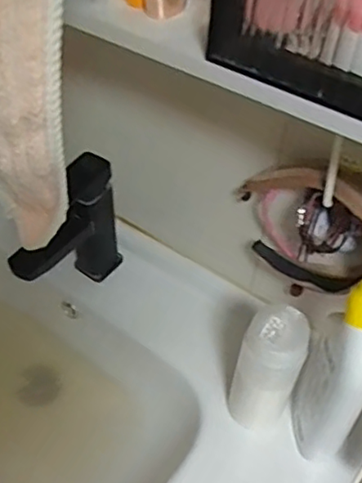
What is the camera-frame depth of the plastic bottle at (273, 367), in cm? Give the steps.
Edges: (291, 306), (242, 426)
Physical size across the line of sight ~ 13.1 cm
Apparent size = sqrt((291 - 242)**2 + (426 - 306)**2) = 130 px
Focal length ~ 600 px
Distance from the camera = focal length * physical size / apparent size = 600 * 13.1 / 130 = 60.5 cm
